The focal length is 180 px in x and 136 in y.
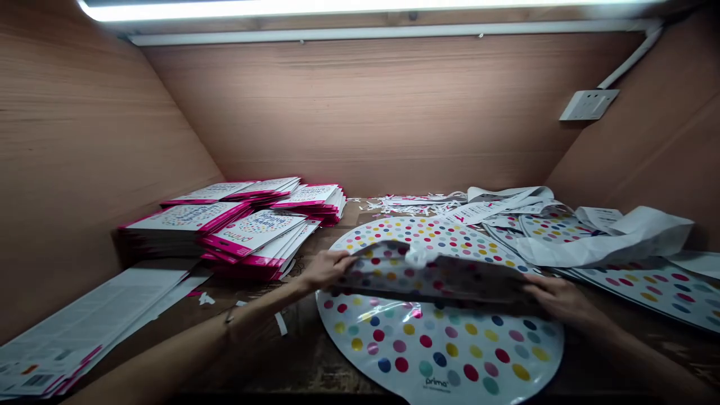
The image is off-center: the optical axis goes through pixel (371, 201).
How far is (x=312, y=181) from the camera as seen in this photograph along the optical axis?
667 millimetres

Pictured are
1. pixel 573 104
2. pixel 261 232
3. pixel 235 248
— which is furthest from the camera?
pixel 573 104

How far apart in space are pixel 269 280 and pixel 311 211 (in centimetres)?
22.9

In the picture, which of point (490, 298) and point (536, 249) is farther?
point (536, 249)

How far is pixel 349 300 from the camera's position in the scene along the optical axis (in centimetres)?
31.5

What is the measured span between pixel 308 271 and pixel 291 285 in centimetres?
3.0

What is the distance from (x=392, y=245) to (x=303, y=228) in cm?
23.9

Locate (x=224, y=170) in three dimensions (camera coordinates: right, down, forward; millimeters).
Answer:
(-516, -146, 620)

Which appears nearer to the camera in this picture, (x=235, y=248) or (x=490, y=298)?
(x=490, y=298)

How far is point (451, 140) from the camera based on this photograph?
0.61 m

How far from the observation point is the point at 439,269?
0.31 m

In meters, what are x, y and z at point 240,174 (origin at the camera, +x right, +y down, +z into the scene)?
(-0.467, -0.128, 0.633)

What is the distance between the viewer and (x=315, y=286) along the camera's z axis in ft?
0.84

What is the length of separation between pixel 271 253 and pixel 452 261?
1.142ft

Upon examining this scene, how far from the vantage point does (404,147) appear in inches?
24.14

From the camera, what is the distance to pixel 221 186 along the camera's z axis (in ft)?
1.81

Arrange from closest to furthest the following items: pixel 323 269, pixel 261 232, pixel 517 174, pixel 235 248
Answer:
pixel 323 269 → pixel 235 248 → pixel 261 232 → pixel 517 174

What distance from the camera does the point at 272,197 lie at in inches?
18.81

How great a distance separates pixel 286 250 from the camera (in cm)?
38.3

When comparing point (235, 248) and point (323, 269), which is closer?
point (323, 269)

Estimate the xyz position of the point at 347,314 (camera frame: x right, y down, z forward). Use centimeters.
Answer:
(-4.0, 24.9, 29.4)

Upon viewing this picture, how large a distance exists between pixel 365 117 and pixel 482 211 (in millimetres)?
544

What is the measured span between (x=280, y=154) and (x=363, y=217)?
1.321ft
